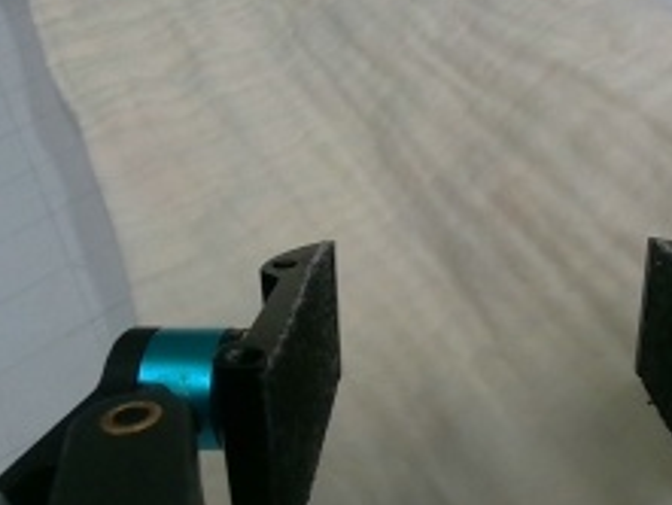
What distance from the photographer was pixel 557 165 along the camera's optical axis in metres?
0.148

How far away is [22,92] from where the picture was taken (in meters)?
0.214

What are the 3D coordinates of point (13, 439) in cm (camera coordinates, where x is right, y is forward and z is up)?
(-6.5, 14.4, -3.8)

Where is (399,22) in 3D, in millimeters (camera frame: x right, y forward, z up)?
(19, 191, 66)

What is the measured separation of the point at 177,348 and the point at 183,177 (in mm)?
102

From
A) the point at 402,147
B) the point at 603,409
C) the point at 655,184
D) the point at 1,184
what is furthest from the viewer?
the point at 1,184

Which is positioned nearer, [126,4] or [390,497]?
[390,497]

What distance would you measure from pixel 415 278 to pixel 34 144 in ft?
0.398

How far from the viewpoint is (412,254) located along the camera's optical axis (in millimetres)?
144

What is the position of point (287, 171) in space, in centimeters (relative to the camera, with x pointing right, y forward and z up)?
(-1.1, 16.8, 2.0)

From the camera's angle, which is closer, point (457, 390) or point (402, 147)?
point (457, 390)

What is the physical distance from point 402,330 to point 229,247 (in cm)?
4.8

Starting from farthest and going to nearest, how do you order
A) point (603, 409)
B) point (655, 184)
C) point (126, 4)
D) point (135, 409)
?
point (126, 4) > point (655, 184) > point (603, 409) > point (135, 409)

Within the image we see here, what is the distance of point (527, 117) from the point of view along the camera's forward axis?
0.158 metres

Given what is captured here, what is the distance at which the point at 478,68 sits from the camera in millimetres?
172

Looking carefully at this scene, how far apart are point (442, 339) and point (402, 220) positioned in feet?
0.105

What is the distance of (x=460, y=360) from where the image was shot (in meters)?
0.127

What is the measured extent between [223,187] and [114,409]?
10.6 centimetres

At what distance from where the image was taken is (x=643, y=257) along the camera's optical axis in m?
0.128

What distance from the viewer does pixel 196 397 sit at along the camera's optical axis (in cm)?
7.5

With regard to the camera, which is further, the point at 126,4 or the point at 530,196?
the point at 126,4

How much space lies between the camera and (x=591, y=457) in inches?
4.34

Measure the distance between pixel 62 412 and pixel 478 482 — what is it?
87 mm
